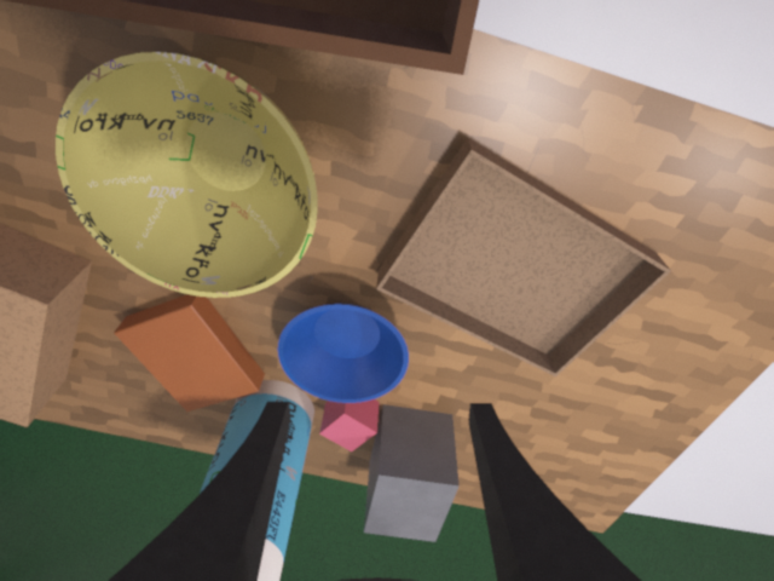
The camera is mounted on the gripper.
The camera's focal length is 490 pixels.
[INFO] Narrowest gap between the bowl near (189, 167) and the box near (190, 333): 5.4cm
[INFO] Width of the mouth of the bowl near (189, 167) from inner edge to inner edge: 11.9cm
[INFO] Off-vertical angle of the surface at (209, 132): 90°
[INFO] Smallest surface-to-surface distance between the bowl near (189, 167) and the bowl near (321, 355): 4.5cm
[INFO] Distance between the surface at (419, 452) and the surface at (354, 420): 5.5cm
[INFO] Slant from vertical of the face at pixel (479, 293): 90°
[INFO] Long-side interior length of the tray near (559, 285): 14.3cm
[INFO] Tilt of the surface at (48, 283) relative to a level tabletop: 90°
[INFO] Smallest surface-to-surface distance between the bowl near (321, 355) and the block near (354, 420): 1.3cm
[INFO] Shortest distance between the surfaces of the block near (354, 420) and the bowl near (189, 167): 13.9cm
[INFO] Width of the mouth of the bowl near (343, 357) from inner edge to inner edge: 8.2cm
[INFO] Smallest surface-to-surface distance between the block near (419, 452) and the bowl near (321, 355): 4.0cm
